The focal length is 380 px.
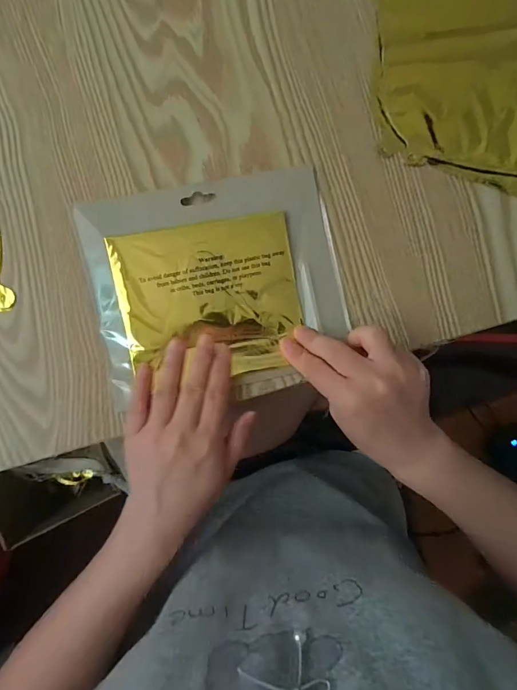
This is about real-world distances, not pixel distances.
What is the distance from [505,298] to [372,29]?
0.823ft

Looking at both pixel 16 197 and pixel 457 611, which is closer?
pixel 457 611

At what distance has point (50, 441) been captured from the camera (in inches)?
11.75

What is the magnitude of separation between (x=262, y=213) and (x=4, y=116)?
216 mm

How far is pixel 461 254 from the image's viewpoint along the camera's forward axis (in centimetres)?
32.4

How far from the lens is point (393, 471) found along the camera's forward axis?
0.953ft

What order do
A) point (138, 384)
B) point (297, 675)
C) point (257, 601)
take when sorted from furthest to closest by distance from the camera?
point (138, 384) > point (257, 601) > point (297, 675)

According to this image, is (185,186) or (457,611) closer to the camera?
(457,611)

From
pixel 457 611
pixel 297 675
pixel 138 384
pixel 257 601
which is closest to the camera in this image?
pixel 297 675

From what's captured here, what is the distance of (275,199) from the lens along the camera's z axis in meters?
0.311

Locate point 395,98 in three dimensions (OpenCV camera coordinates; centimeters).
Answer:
(11.4, -20.6, 32.1)

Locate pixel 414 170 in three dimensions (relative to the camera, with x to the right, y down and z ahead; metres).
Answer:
(0.131, -0.146, 0.322)

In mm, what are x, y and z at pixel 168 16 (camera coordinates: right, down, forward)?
(-73, -266, 312)

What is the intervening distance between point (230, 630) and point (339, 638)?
65 mm

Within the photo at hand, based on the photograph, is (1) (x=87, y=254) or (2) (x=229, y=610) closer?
(2) (x=229, y=610)

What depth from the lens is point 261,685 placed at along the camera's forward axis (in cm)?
20.0

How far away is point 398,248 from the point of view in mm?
321

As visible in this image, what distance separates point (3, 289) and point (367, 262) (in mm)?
290

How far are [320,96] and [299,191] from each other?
8.5cm

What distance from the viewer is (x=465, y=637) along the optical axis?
0.212 metres

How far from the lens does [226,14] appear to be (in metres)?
0.316

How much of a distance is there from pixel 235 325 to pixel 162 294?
0.202 ft

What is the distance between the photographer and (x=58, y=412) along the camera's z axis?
29.9 centimetres
